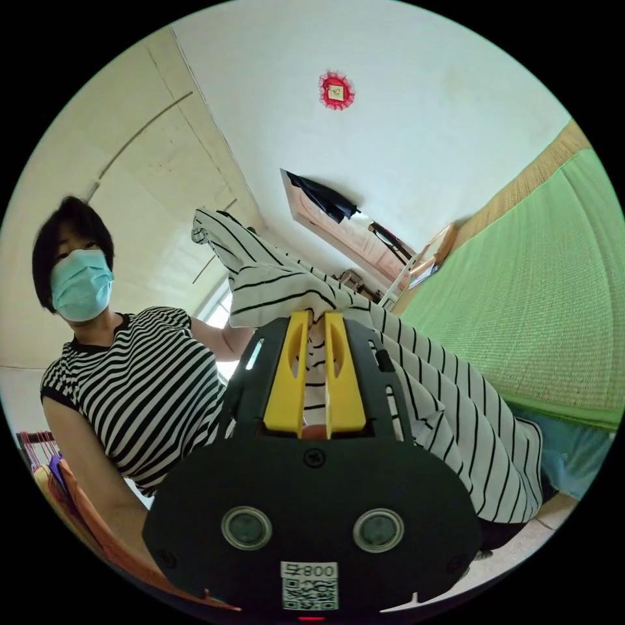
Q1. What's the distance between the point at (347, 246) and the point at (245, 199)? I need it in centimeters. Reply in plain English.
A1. The Euclidean distance from the point at (347, 246) to the point at (245, 199) measures 349.8 centimeters.

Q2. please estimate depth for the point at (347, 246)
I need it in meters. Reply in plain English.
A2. From the lens, the point at (347, 246) is about 4.263 meters away.

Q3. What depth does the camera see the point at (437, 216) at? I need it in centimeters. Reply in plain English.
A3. Measured from the camera, the point at (437, 216) is 184.0 centimeters away.

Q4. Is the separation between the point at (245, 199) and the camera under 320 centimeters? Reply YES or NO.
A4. NO

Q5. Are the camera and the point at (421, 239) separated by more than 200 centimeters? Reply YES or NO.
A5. YES

